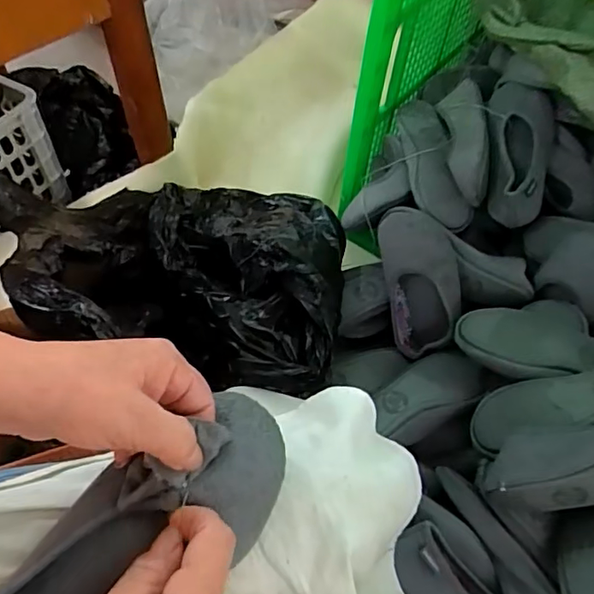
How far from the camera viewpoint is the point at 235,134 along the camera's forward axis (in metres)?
1.155

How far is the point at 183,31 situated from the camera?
1249 millimetres

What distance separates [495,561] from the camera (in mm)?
611

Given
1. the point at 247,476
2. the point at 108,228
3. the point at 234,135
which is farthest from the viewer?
the point at 234,135

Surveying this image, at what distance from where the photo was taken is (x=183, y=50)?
125.0cm

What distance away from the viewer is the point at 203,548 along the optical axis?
0.275m

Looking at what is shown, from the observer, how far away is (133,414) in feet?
0.905

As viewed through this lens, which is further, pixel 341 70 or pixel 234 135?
pixel 341 70

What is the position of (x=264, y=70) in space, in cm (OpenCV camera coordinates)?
(-7.4, -52.0, 124.5)

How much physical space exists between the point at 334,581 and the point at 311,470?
6.8 centimetres

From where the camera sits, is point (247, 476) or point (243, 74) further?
point (243, 74)

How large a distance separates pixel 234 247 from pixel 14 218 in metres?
0.327

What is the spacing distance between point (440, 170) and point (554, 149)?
0.604ft

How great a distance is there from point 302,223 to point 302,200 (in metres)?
0.087

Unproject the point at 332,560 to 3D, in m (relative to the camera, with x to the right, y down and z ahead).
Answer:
(0.022, 0.166, 0.342)

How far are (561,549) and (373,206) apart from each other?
501 millimetres

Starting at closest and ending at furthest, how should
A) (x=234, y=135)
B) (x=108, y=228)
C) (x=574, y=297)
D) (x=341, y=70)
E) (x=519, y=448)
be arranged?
(x=519, y=448)
(x=574, y=297)
(x=108, y=228)
(x=234, y=135)
(x=341, y=70)

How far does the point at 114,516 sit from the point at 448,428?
20.94 inches

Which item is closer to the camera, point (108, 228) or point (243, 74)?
point (108, 228)

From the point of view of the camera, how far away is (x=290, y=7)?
4.642 feet

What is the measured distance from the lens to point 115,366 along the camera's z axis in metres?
0.284

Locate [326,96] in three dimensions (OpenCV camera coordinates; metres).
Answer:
(0.069, -0.467, 1.260)

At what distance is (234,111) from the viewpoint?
1.165 metres
